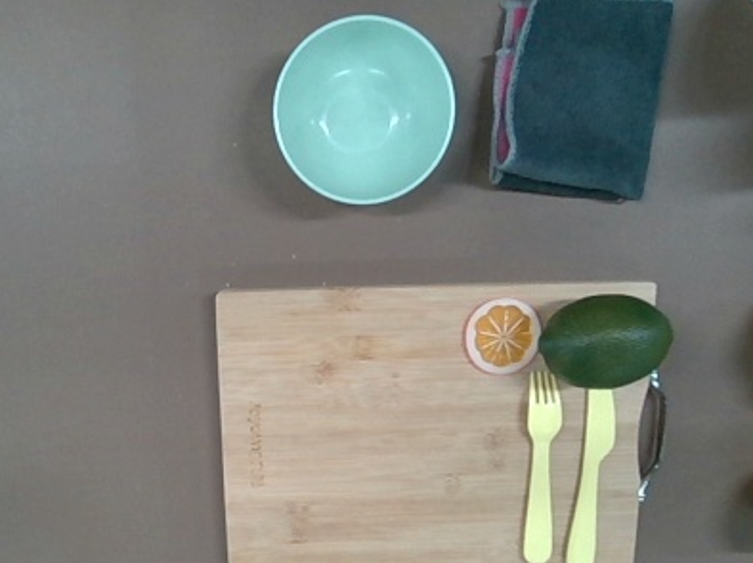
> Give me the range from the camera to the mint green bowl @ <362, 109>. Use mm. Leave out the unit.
524
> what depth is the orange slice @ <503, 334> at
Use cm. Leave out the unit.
55
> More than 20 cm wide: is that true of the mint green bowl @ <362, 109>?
No.
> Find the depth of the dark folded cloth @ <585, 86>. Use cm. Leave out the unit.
51
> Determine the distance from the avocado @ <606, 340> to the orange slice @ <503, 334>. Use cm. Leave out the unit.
8
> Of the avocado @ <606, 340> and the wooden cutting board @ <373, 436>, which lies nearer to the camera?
avocado
